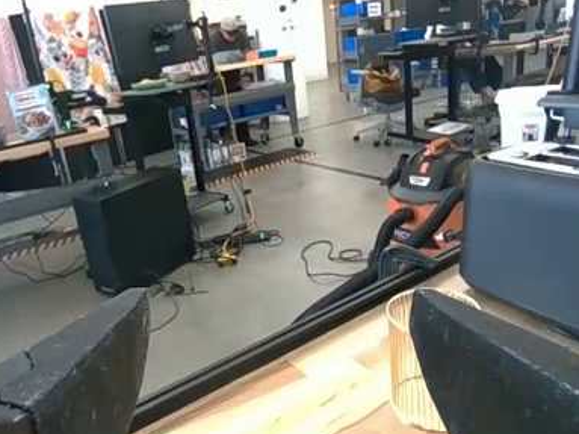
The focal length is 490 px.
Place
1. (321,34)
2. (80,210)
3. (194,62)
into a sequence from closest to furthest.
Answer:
(80,210) → (194,62) → (321,34)

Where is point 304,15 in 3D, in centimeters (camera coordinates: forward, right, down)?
(528.7, 14.4, -214.4)

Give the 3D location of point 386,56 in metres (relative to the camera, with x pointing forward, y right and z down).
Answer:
(4.690, 0.881, -1.490)

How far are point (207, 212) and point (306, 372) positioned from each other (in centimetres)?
329.4

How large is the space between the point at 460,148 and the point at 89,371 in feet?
8.627

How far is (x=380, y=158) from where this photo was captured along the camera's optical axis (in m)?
4.846

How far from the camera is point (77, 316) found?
2320 mm

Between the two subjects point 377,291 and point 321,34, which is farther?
point 321,34

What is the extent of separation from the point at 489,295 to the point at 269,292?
1.919 metres

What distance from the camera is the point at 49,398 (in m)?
0.059

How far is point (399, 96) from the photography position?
5.206 meters

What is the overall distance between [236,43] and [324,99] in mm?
1744

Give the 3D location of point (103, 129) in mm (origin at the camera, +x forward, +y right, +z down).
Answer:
(2730, -1075, -506)

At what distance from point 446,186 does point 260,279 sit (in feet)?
3.431

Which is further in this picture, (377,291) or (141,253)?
(141,253)

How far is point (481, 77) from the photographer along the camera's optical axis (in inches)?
189.28

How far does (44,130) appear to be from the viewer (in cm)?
258.9

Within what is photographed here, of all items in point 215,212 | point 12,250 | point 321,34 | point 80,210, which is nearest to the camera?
point 80,210

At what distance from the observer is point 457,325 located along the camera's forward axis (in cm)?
9.1

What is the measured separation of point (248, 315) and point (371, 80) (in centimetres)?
362.8

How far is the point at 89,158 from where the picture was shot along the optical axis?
2982mm

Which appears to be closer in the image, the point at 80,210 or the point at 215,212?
the point at 80,210

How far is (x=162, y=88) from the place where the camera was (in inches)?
123.74
